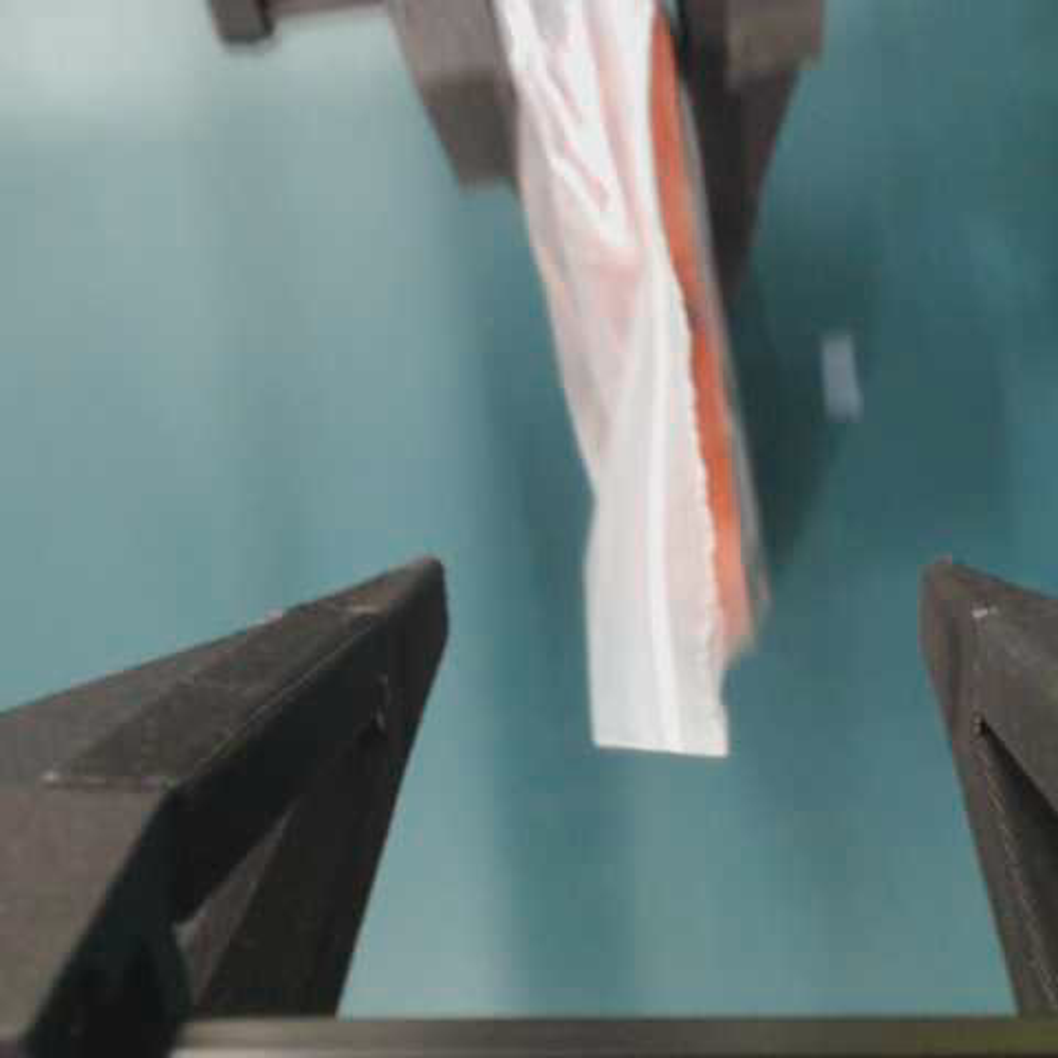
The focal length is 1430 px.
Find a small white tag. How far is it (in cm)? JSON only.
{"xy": [840, 353], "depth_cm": 37.0}
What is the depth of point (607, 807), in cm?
37.2
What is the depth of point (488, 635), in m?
0.373
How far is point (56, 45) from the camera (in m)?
0.376
